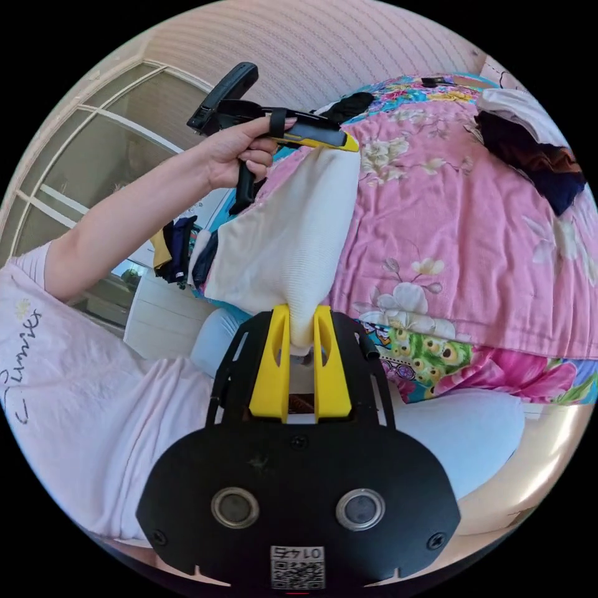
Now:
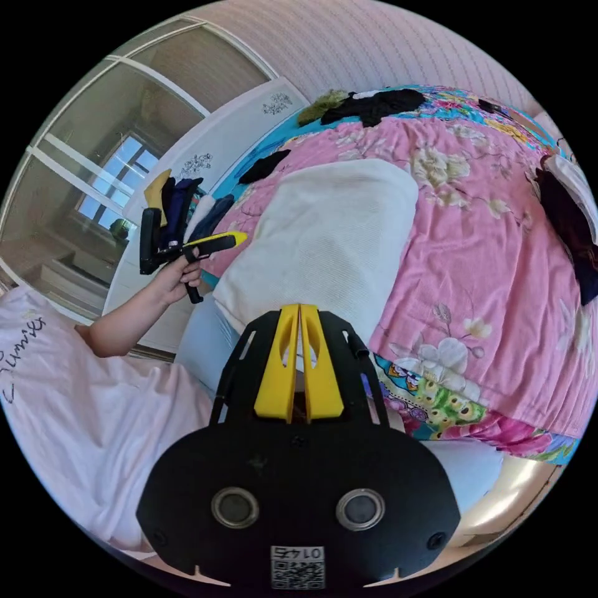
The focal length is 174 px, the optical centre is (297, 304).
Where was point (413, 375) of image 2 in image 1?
[381, 328]
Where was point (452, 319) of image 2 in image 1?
[400, 267]
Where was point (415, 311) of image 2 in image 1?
[367, 271]
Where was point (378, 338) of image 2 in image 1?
[343, 302]
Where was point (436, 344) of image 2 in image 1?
[391, 291]
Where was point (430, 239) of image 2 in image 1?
[375, 213]
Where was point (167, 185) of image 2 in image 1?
[167, 226]
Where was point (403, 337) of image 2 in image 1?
[361, 295]
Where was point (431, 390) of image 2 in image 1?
[403, 338]
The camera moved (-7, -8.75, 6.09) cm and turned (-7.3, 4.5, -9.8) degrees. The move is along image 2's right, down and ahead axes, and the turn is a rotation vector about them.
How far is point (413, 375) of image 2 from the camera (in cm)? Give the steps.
Match in image 1: (381, 328)
Lens distortion: too large to triangulate
Estimated depth ≈ 23.1 cm
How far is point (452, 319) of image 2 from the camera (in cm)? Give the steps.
Match in image 1: (400, 267)
Lens distortion: too large to triangulate
Estimated depth ≈ 20.0 cm
